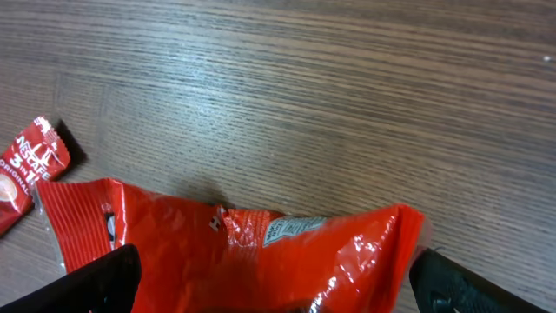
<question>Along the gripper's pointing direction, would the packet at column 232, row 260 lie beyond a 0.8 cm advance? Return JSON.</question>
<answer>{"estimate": true}</answer>
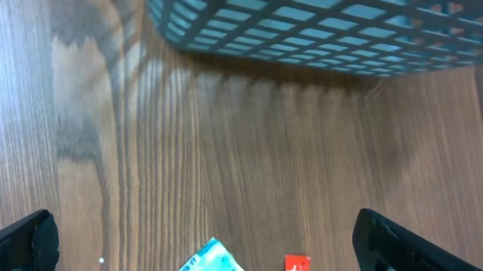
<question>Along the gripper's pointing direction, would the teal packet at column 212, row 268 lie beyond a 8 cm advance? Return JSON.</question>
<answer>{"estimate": true}</answer>
